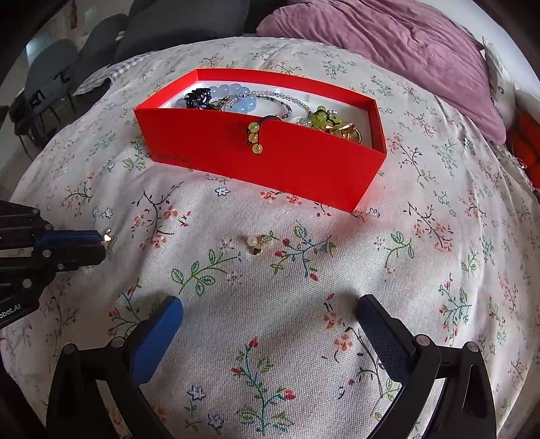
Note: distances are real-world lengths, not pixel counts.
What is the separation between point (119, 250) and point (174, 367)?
0.277 ft

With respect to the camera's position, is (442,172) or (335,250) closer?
(335,250)

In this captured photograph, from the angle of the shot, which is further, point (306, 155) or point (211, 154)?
point (211, 154)

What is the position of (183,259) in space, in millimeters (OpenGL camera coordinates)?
(-52, -13, -115)

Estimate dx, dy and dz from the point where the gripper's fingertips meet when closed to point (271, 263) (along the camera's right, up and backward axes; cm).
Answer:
(-0.1, 2.2, 1.3)

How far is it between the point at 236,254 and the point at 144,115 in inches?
4.88

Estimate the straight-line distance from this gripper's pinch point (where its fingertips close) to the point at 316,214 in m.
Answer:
0.061

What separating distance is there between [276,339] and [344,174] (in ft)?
0.328

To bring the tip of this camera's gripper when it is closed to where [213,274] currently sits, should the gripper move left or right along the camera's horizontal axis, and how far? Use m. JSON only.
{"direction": "left", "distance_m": 0.033}

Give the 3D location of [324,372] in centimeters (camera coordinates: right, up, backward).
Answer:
(2.7, -6.8, -8.6)

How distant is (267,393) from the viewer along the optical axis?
81 mm

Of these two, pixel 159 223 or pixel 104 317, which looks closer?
pixel 104 317

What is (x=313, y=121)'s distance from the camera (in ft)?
0.376

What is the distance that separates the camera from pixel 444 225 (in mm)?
136

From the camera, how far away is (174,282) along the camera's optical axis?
10.8 cm

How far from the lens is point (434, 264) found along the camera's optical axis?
11.6 centimetres

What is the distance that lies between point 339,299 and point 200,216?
0.098 m

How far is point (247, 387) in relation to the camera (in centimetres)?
8.4

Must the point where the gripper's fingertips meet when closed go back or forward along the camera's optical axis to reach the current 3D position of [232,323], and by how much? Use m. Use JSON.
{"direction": "back", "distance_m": 0.029}

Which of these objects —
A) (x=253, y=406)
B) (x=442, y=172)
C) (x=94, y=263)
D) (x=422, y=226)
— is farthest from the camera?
(x=442, y=172)

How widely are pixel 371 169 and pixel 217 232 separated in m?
0.099

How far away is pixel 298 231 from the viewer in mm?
129

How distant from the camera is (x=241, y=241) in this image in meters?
0.122

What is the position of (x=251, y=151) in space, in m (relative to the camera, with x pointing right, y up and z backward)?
(-0.012, 0.054, -0.122)

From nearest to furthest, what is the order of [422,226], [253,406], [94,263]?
[253,406]
[94,263]
[422,226]

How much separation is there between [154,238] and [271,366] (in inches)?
4.07

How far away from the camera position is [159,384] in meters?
0.079
